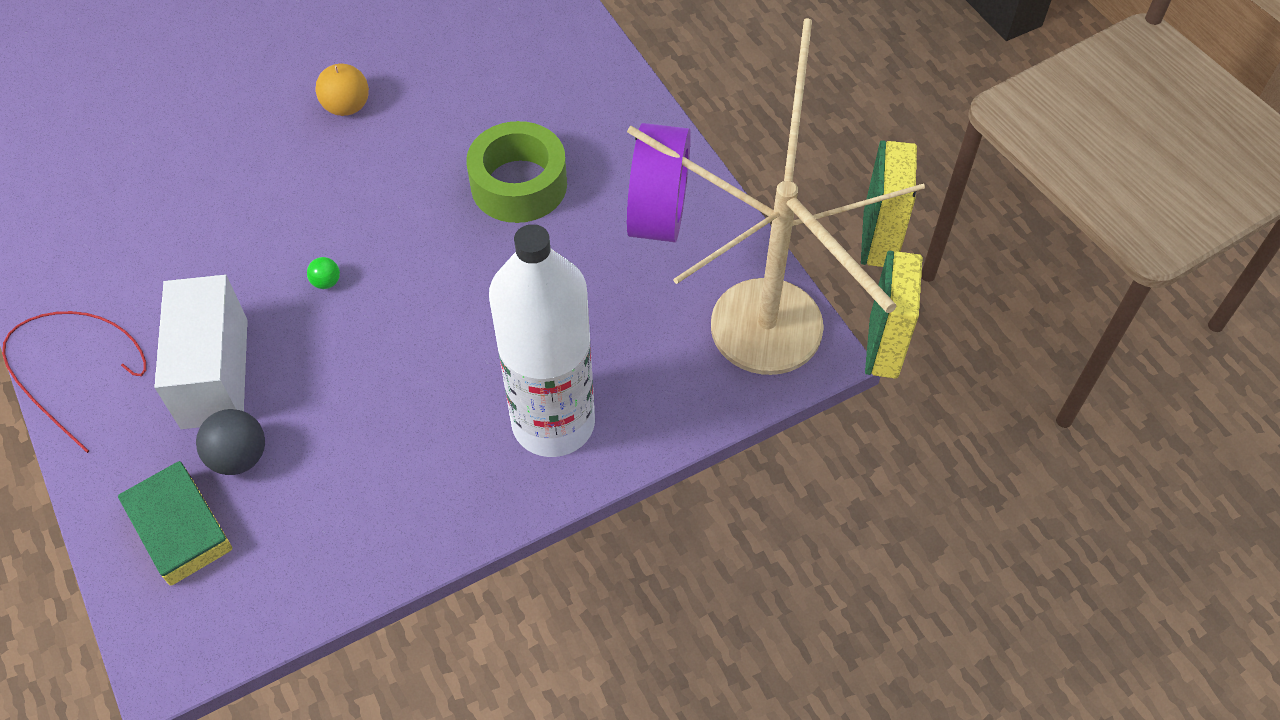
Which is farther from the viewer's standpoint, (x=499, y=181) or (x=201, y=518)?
(x=499, y=181)

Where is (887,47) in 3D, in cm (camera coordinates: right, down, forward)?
(54.0, -68.2, 276.6)

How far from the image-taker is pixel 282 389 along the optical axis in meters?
1.354

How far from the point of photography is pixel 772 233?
49.01 inches

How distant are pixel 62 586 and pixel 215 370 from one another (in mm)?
1054

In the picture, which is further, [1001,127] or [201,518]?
[1001,127]

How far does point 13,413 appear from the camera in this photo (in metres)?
2.275

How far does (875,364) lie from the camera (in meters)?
1.181

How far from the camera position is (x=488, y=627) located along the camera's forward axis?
2.060 meters

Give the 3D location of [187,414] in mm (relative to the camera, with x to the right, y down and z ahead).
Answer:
(-466, 56, 1305)

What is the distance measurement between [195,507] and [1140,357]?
1.750 m

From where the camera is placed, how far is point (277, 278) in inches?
56.40

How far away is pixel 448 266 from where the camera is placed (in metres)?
1.441

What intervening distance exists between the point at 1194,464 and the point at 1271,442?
0.501ft

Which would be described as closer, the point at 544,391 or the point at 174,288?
the point at 544,391

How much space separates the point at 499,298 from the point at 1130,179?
1248mm

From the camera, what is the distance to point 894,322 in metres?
1.119
